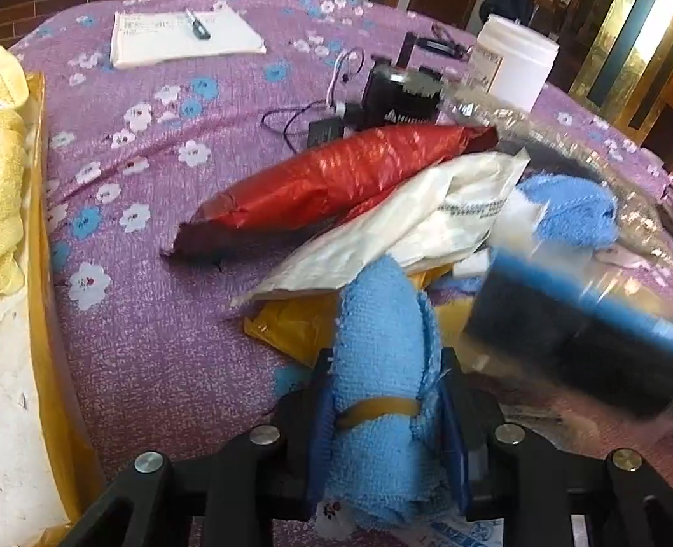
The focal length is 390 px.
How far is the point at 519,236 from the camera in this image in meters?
0.157

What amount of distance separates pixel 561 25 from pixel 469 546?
4.204m

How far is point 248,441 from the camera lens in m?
0.080

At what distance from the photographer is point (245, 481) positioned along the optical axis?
0.222ft

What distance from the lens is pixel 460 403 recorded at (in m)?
0.089

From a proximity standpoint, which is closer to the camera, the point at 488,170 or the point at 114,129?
the point at 488,170

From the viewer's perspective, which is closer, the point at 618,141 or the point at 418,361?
the point at 418,361

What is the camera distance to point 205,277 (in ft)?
0.567

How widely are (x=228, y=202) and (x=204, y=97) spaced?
0.199 meters

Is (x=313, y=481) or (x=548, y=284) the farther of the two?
(x=548, y=284)

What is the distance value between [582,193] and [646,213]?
8.6 cm

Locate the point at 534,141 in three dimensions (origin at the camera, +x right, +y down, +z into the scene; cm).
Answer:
(11.0, -7.5, 19.1)

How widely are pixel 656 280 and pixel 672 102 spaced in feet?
7.977

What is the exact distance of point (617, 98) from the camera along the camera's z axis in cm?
161.4

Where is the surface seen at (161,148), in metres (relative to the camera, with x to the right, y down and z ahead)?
(-0.116, -0.079, 0.228)

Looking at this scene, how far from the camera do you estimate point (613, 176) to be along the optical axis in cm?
18.9

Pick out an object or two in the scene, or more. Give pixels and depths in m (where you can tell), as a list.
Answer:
- white bag (422, 223)
- rolled blue towel (383, 338): 0.103 m
- red foil bag (339, 176): 0.142 m
- yellow-rimmed tray (44, 287)

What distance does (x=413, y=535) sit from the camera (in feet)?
0.320
